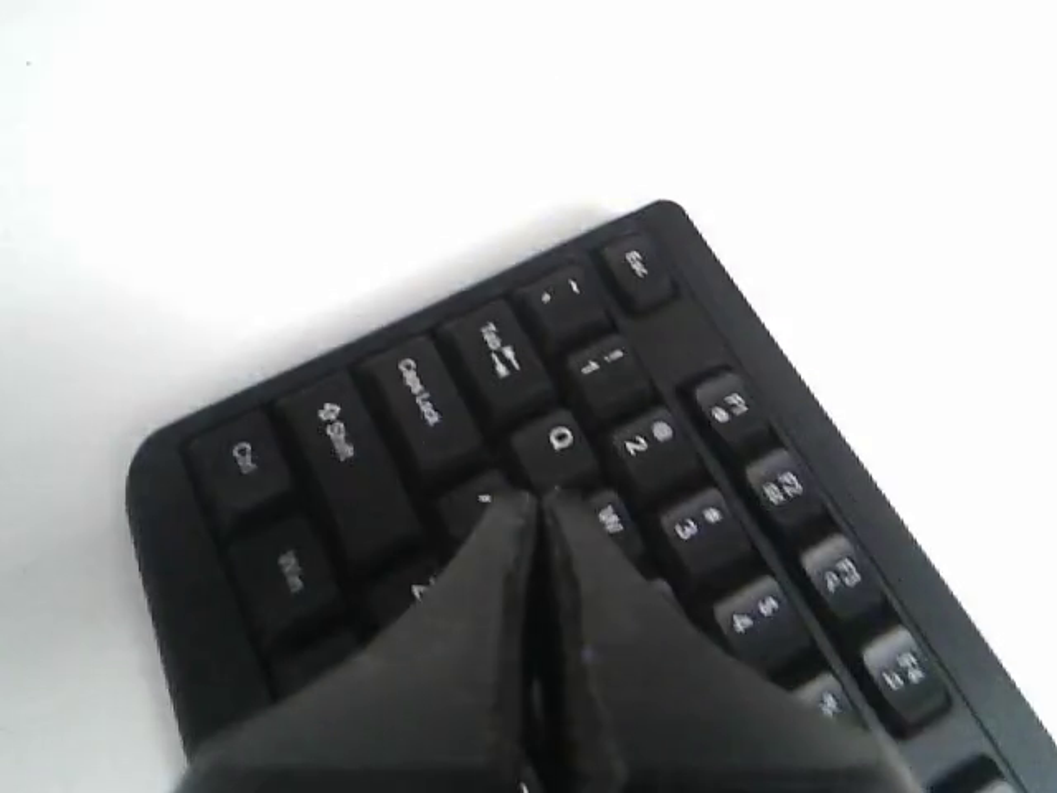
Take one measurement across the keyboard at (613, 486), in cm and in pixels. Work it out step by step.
Real size ≈ 15.3 cm
Endpoints: (134, 461), (886, 501)
Size in the image = √((886 − 134)² + (501 − 461)²) = 753 px
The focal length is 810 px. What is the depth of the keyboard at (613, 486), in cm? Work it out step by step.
Depth = focal length × real size / size in the image = 810 × 15.3 / 753 = 16.5 cm
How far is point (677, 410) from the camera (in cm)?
17.2
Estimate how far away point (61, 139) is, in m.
0.213
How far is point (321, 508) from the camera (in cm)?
16.1
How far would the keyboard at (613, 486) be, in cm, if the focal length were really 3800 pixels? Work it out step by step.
Depth = focal length × real size / size in the image = 3800 × 15.3 / 753 = 77.2 cm
